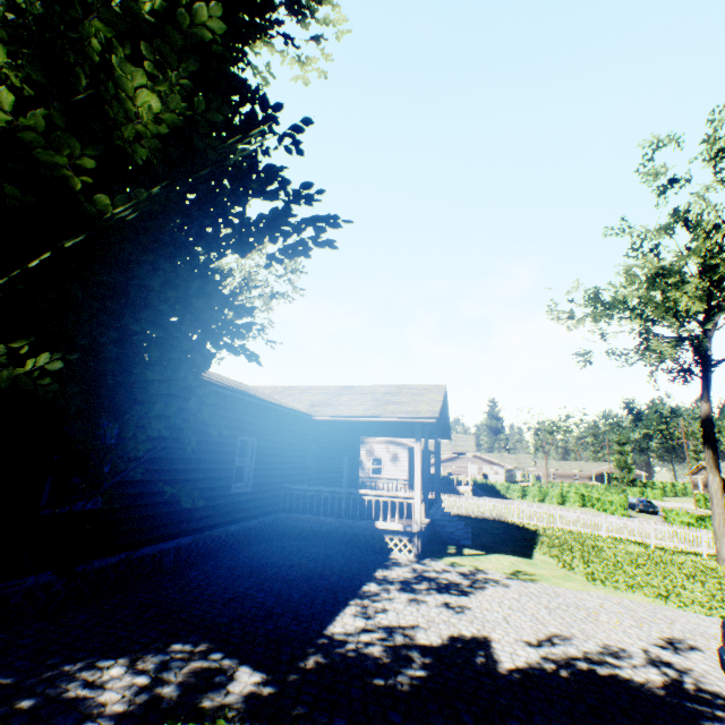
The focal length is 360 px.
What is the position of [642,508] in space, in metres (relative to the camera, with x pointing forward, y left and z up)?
(40.34, -31.20, -16.20)

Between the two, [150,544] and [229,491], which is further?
[229,491]

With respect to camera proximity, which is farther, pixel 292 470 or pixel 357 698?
pixel 292 470

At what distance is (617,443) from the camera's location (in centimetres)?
7356

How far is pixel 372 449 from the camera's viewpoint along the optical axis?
102 ft

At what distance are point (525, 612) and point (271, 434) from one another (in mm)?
8659

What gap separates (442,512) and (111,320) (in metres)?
16.7

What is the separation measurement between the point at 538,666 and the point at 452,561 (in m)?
5.70

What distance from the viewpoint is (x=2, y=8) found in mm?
1614

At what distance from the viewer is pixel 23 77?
1.84 metres

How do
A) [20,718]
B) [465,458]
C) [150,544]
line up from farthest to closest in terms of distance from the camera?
[465,458], [150,544], [20,718]

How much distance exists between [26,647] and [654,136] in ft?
90.9

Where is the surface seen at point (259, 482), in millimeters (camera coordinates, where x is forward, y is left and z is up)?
(11750, 3323, -3874)

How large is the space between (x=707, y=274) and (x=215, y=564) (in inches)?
929

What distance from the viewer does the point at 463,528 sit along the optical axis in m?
17.0

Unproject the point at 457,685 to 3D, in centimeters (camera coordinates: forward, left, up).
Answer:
(507, -132, -452)

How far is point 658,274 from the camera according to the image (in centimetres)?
1712

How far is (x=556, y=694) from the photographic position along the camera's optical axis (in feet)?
17.0

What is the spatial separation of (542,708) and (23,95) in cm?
782

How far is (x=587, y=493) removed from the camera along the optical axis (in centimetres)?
4562

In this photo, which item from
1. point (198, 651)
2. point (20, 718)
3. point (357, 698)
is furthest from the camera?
point (198, 651)

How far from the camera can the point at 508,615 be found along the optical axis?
777 centimetres

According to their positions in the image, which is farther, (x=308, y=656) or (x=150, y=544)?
(x=150, y=544)
